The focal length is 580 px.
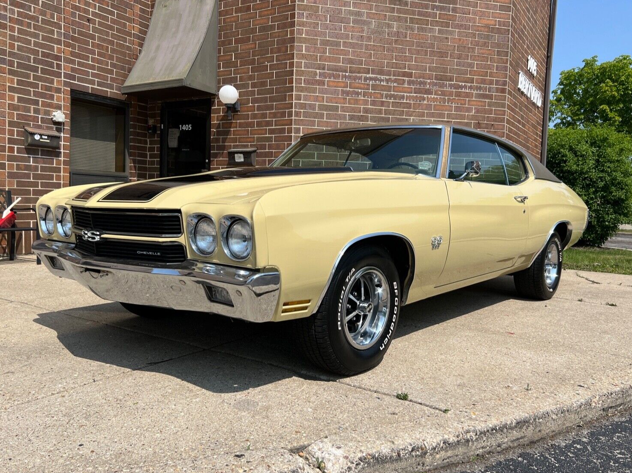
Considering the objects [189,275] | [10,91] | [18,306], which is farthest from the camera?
[10,91]

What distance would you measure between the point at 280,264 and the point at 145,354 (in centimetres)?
137

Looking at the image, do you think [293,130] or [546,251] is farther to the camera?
[293,130]

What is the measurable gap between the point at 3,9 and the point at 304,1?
430 cm

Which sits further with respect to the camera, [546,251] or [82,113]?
[82,113]

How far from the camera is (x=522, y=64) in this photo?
1065cm

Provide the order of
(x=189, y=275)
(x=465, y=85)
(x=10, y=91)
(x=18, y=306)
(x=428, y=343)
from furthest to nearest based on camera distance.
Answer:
(x=465, y=85) > (x=10, y=91) > (x=18, y=306) > (x=428, y=343) > (x=189, y=275)

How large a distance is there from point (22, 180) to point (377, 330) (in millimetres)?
6947

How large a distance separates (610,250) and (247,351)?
11.0 metres

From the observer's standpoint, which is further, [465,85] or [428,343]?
[465,85]

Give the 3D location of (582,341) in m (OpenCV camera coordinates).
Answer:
(1.89, 0.74, 4.18)

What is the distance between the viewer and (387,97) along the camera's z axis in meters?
9.43

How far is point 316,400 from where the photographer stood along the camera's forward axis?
9.43ft

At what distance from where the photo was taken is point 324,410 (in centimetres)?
275

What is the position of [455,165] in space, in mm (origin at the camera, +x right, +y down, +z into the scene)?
(1007, -510, 4207)

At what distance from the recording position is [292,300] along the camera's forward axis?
2.78 m

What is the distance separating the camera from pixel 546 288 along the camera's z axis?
5699 mm

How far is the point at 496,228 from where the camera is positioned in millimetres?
4376

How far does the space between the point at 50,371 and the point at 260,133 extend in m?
6.74

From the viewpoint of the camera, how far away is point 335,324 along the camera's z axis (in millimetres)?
3017

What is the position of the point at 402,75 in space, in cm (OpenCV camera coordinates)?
(140, -262, 945)

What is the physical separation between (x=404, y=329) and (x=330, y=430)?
1.95 meters

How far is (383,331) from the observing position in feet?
11.1
